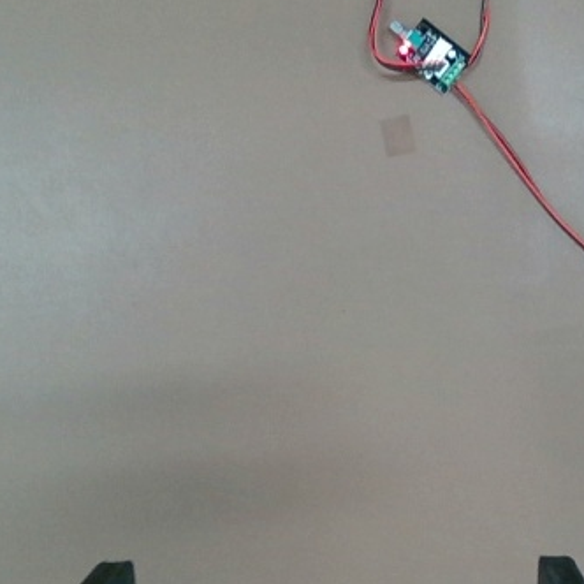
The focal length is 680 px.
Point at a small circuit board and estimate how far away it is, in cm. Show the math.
Pixel: (426, 44)
Opposite edges: (395, 23), (458, 76)
Apparent span = sqrt((458 - 395)**2 + (76 - 23)**2) = 82 px
Real span ~ 6.4 cm
Depth = focal length * real span / apparent span = 680 * 6.4 / 82 = 53.1 cm
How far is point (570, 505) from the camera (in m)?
0.55
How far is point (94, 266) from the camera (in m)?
0.55
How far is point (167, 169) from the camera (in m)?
0.54
